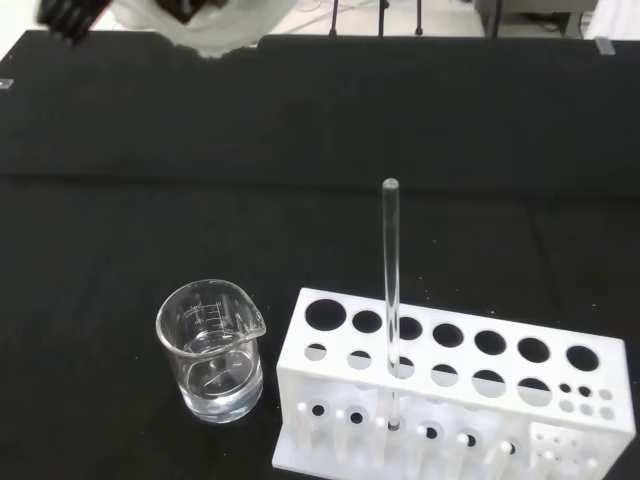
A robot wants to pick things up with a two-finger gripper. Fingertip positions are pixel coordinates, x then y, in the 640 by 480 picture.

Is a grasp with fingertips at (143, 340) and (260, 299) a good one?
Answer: Yes

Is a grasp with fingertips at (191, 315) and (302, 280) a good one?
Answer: No

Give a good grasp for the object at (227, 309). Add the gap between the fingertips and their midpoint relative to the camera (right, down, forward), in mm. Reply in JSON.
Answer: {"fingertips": [[151, 357], [273, 322]], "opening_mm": 90, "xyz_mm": [-80, 72, 446]}

